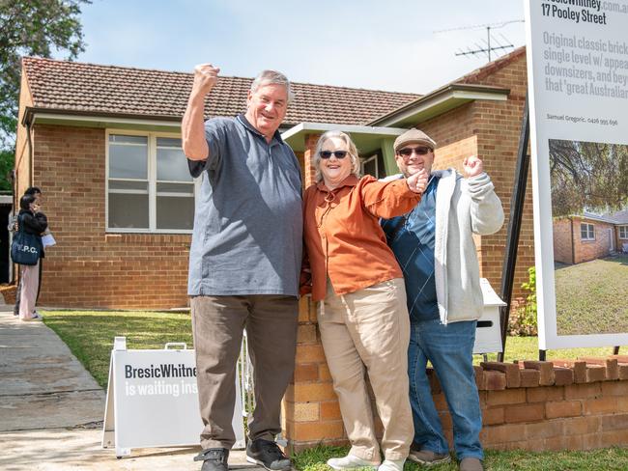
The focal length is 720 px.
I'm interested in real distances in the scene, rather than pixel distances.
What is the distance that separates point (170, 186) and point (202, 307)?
12.0m

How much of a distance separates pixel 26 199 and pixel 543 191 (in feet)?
25.5

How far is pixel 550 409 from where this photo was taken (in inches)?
167

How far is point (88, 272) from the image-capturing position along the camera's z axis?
46.5ft

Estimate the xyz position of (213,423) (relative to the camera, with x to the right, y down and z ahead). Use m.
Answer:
(-0.49, 0.92, 3.48)

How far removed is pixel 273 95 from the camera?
3.60 meters

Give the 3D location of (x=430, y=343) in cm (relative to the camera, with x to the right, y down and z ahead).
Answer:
(60, 56, 371)

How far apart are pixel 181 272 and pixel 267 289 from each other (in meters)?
11.7

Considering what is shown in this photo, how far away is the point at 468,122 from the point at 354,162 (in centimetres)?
800

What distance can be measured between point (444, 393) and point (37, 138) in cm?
1229

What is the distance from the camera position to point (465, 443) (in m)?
3.69

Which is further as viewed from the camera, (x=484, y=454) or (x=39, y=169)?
(x=39, y=169)

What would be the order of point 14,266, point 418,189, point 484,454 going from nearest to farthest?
point 418,189
point 484,454
point 14,266

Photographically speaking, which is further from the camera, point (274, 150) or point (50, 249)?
point (50, 249)

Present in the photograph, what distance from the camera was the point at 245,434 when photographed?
14.2 feet

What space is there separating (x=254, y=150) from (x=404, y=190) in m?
0.80

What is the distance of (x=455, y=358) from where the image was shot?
368cm

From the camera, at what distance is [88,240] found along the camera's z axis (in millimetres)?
14242

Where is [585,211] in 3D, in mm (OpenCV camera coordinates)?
(1809, -158, 4773)

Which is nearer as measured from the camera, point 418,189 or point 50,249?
point 418,189

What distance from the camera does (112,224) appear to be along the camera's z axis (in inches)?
577

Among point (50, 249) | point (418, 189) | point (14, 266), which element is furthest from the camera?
point (14, 266)

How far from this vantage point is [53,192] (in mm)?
14070
